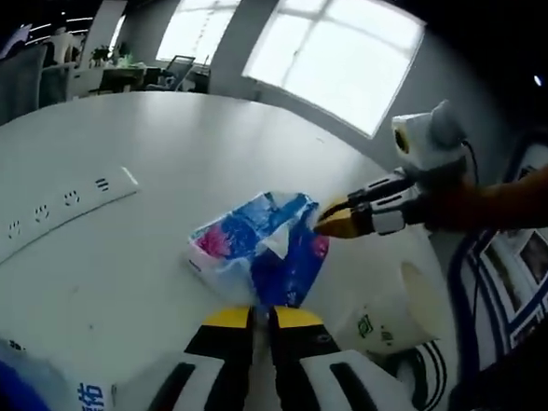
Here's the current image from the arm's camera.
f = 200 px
Input: Report the depth value at the point at 334,112.
Output: Approx. 1.774 meters.
Input: From where this photo was taken, how far away is the point at 304,108?
Output: Approx. 1.875 meters.
Input: Give the depth of the point at 424,128 relative to the camera.
Output: Approx. 0.135 meters.
